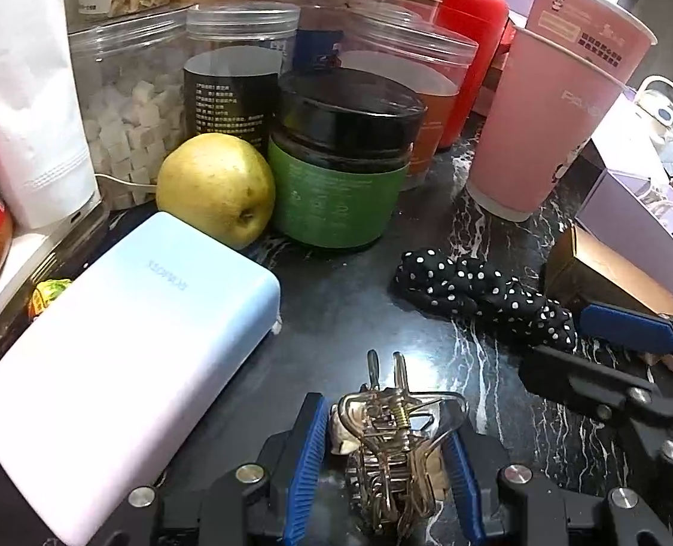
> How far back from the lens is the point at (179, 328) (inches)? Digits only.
4.3
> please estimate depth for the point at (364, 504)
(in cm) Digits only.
10.3
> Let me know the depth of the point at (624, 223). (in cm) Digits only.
23.7
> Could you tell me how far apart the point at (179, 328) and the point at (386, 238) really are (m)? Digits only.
0.131
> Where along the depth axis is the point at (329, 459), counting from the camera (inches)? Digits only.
4.7
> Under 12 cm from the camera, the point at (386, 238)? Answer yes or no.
No
